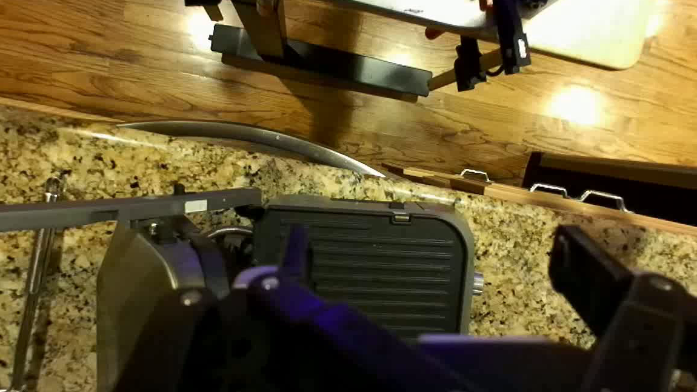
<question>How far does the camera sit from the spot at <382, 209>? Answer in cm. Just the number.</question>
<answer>48.0</answer>
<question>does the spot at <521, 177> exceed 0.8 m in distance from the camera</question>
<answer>Yep</answer>
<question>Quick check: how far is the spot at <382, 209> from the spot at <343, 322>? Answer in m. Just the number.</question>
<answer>0.390</answer>
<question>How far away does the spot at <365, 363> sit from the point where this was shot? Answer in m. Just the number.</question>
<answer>0.080</answer>
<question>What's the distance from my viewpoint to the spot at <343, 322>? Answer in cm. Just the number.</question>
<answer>9.2</answer>
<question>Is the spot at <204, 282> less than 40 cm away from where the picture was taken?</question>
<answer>Yep</answer>
